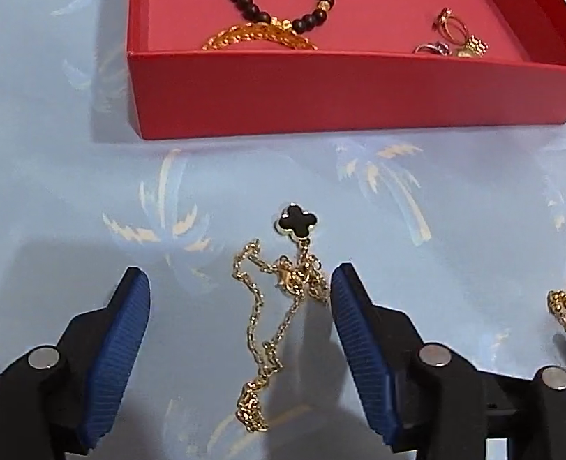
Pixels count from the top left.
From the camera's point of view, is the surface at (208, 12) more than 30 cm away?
No
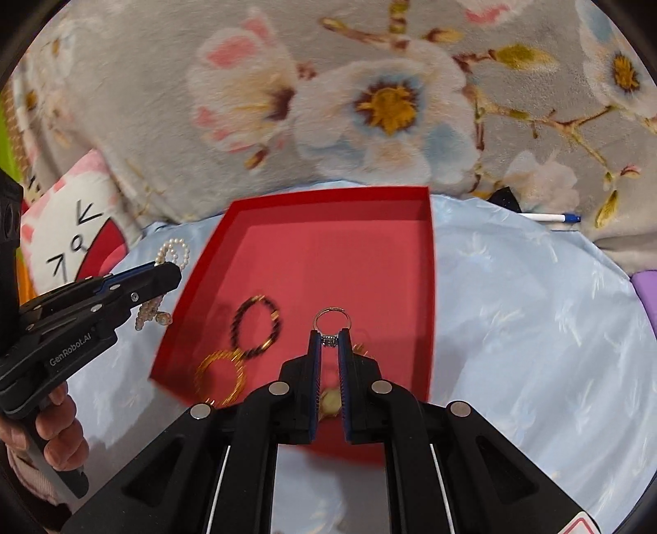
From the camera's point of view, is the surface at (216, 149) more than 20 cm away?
Yes
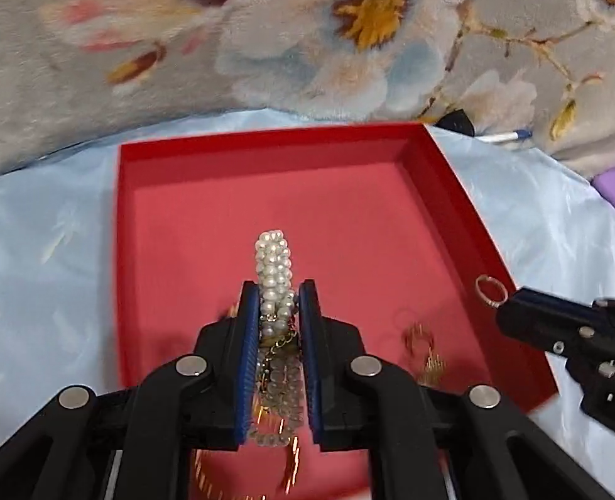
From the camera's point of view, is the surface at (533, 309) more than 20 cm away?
No
